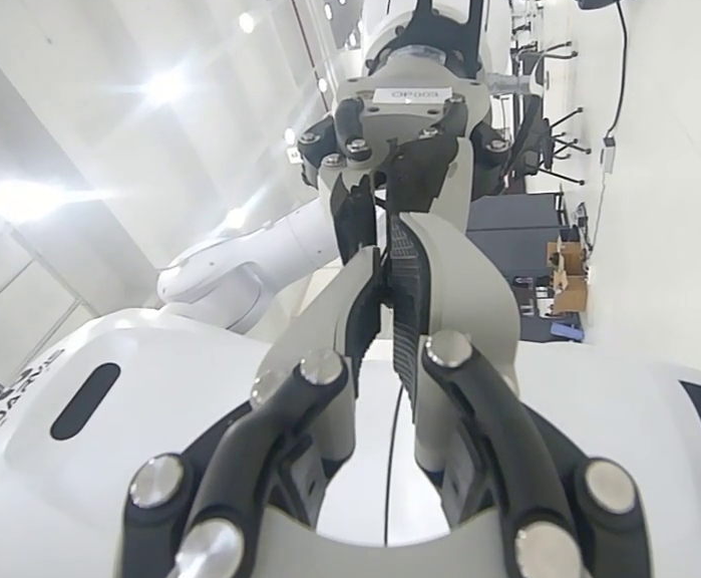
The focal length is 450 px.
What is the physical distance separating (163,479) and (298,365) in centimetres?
2.8

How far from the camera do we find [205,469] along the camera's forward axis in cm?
8.0

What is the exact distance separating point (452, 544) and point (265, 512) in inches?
1.11

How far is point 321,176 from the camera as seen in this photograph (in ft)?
0.599

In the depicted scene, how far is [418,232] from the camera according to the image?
10.9cm

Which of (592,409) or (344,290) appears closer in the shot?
(344,290)

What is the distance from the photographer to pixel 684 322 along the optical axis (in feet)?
6.788

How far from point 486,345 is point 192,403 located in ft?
1.130

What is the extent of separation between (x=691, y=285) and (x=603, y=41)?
223.4cm

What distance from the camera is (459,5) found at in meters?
0.210

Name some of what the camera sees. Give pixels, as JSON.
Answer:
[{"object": "zip tie", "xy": [393, 448]}]

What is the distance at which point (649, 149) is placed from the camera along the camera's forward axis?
2.371 meters

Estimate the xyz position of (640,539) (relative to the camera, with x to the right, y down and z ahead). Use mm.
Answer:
(41, 35, 64)

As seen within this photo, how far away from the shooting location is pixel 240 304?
22.05 inches

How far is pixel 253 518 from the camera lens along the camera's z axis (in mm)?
71

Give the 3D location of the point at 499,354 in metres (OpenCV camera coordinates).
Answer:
(0.032, 0.013, 0.093)

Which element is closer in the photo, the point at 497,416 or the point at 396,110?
the point at 497,416

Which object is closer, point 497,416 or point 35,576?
point 497,416
